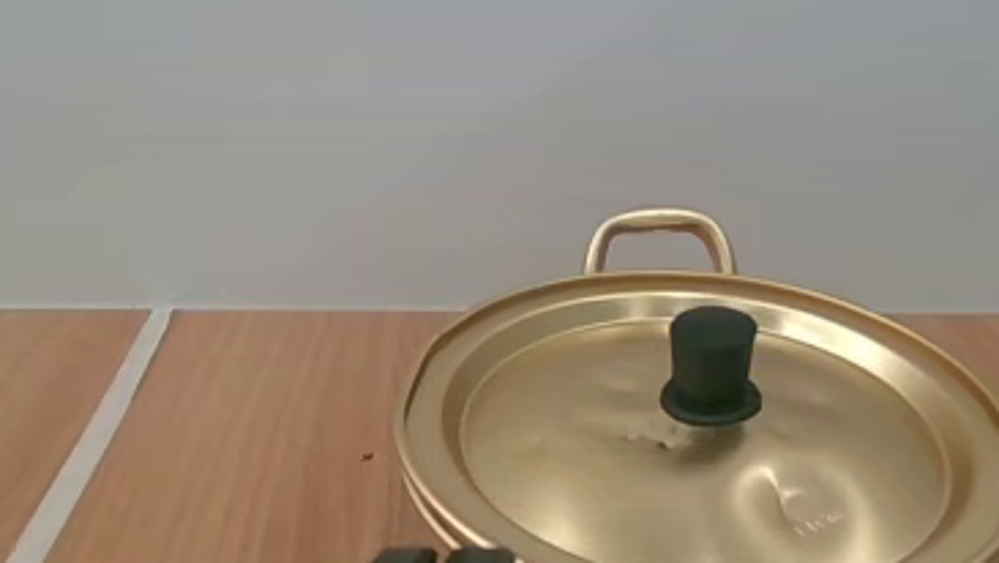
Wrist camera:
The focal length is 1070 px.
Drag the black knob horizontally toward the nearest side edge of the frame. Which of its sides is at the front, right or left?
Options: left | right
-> right
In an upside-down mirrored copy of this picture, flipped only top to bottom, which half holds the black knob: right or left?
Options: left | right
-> right
